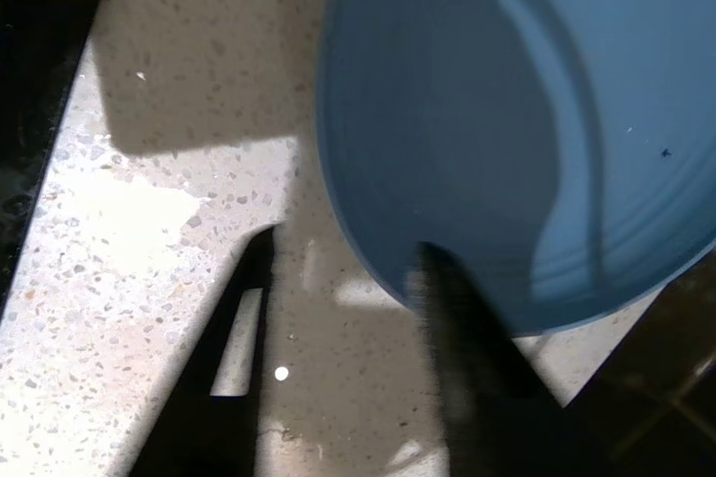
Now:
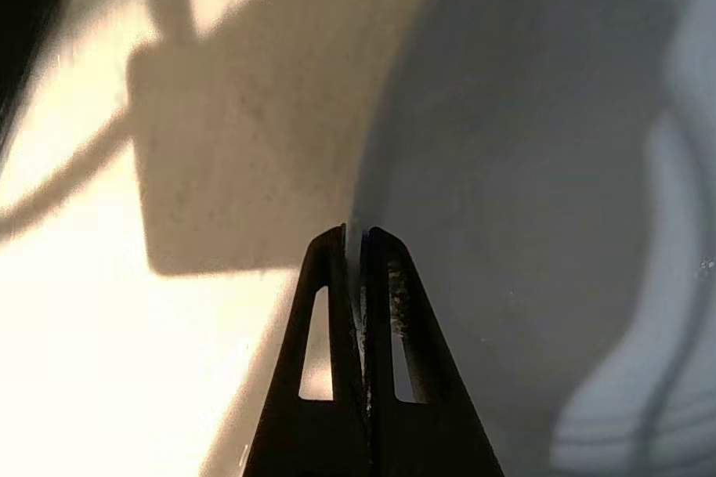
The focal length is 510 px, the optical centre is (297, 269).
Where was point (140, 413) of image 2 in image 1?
[220, 204]
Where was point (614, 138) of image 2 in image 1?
out of view
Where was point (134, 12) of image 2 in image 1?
out of view
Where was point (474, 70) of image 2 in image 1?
out of view
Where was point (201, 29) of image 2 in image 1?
out of view
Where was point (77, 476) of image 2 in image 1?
[169, 275]
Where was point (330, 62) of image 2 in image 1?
out of view
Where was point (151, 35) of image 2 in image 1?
out of view
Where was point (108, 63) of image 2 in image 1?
out of view
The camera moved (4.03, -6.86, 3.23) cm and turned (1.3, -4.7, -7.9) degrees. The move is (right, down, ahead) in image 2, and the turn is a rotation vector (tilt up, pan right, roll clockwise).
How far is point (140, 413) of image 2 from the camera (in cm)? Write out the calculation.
Same point in image 1: (220, 204)
Lens distortion: small
With the camera's turn undone = (220, 204) rotated by (-1.3, 4.7, 7.9) degrees = (271, 209)
Disparity in y = 209 - 413 = -204 px
Pixels from centre = 209 - 269 = -60 px
Depth = (focal length * move down - pixels from centre * move ahead) / disparity = (510 * (-6.86) - (-60) * 3.23) / (-204) = (-3498.6 - (-193.8)) / (-204) = -3304.8 / (-204) = 16.2 cm
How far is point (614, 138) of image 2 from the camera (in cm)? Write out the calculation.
Same point in image 1: out of view, so can't triangulate
Depth ≈ 13.3 cm
